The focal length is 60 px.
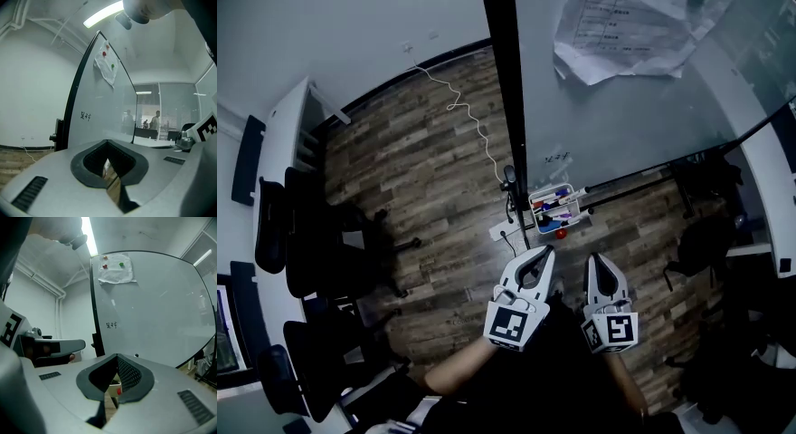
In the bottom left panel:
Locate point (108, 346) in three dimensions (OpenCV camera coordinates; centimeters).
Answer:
(0.0, 9.4, 28.6)

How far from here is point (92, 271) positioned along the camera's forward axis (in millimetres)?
317

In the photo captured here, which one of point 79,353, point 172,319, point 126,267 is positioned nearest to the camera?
point 172,319

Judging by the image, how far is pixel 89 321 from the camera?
83.37 inches

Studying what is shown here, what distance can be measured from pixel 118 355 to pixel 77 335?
2.339 meters

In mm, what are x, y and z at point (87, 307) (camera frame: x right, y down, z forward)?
(-752, -620, 2160)

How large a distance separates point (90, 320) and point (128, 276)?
1.955 m

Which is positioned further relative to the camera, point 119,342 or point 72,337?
point 72,337

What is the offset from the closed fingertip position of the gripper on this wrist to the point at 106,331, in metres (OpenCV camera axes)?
(-0.017, -0.023, 0.183)

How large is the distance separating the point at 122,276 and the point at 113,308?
0.193m

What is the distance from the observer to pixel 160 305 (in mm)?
257

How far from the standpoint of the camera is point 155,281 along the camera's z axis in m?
0.262

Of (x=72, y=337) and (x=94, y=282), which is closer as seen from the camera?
(x=94, y=282)

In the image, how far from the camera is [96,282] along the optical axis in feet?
1.013

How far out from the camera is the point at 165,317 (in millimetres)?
252

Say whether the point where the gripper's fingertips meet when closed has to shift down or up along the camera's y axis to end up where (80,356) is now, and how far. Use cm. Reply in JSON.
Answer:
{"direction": "down", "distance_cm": 102.7}

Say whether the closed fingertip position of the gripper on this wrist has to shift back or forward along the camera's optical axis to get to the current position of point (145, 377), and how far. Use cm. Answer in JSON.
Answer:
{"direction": "back", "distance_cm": 6.3}

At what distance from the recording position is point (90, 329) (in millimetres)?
2094

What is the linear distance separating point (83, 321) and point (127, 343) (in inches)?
83.14

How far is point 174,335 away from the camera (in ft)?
0.785

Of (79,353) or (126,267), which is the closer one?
(126,267)

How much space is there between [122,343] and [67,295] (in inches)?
119.19

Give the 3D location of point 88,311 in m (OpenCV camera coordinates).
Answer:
(-0.678, -0.480, 2.142)

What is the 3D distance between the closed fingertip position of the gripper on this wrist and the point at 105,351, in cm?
19.2

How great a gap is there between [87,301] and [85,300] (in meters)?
0.093

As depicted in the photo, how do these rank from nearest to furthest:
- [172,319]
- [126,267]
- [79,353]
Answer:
[172,319]
[126,267]
[79,353]

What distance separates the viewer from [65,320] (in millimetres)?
2261
